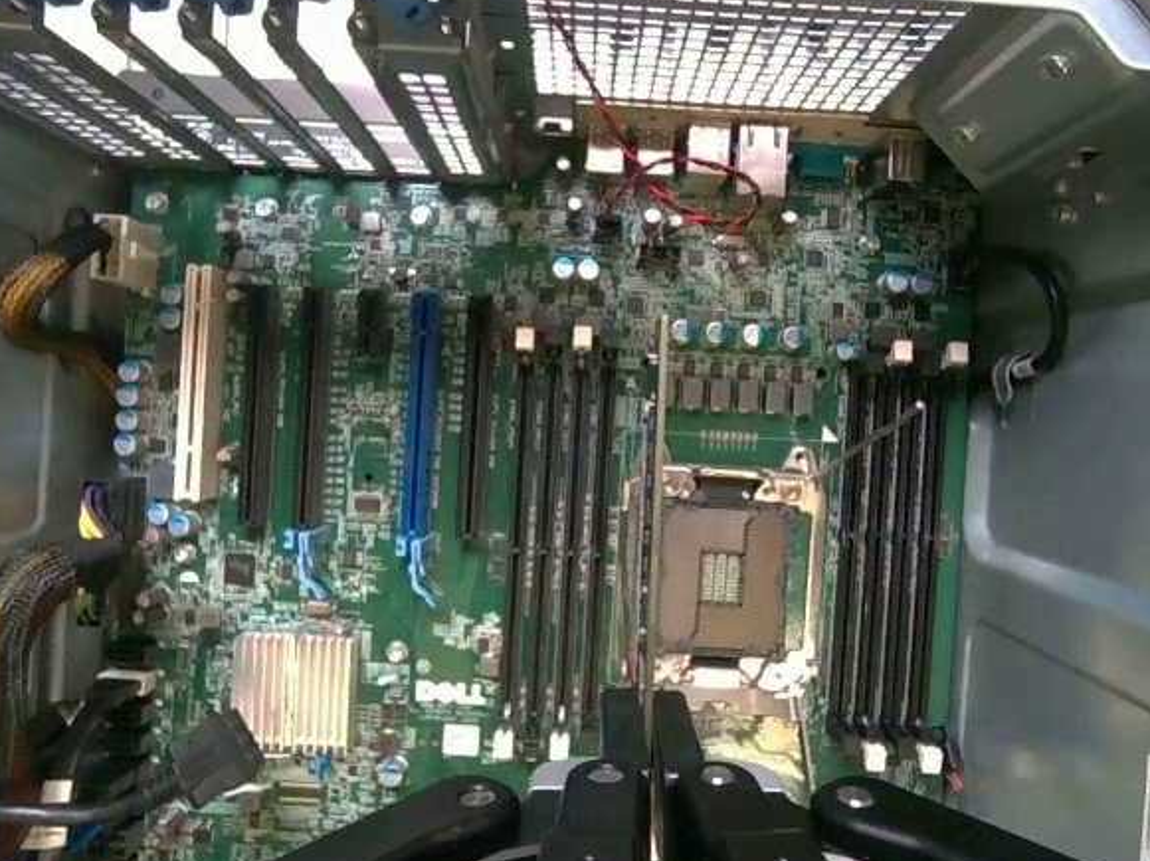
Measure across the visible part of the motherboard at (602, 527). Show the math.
Physical size ≈ 30.1 cm
Endpoints: (149, 532), (957, 524)
Apparent size = √((957 − 149)² + (532 − 524)²) = 808 px
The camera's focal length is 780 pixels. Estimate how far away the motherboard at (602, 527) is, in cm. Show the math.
Distance from the camera = focal length × physical size ÷ apparent size = 780 × 30.1 ÷ 808 = 29.1 cm
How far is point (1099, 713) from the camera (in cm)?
21.5
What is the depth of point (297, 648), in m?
0.288
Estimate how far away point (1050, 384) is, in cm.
25.3
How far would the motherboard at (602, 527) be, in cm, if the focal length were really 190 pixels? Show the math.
Distance from the camera = focal length × physical size ÷ apparent size = 190 × 30.1 ÷ 808 = 7.1 cm
